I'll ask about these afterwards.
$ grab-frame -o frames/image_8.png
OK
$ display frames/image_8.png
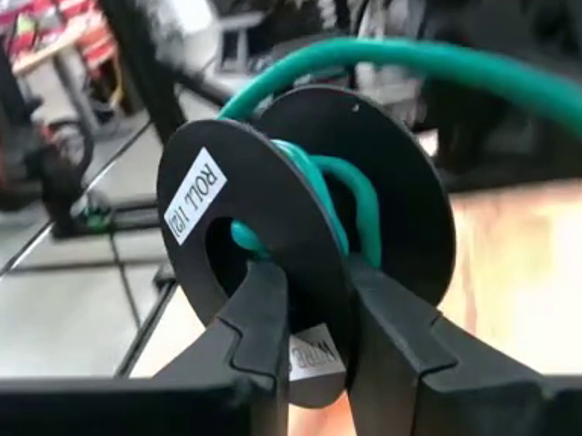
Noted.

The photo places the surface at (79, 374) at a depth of 1.62m.
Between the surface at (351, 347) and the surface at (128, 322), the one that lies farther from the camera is the surface at (128, 322).
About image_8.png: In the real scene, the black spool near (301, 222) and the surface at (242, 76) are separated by 2.72m, point to point.
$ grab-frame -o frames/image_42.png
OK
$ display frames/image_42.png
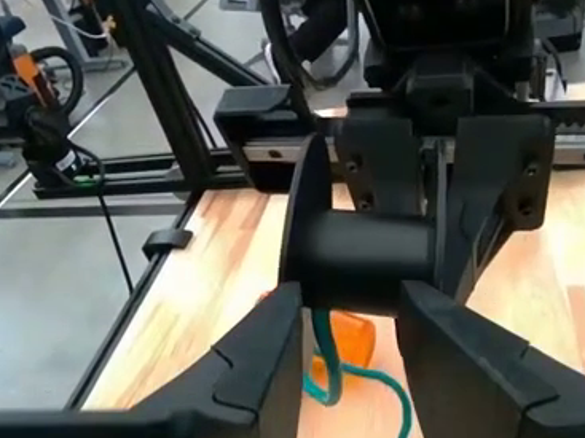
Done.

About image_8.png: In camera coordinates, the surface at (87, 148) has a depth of 3.19m.
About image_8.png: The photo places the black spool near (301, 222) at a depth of 0.09m.
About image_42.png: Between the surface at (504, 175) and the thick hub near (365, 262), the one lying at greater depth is the surface at (504, 175).
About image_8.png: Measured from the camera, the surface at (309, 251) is 0.09m away.
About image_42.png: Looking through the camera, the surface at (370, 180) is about 0.18m away.
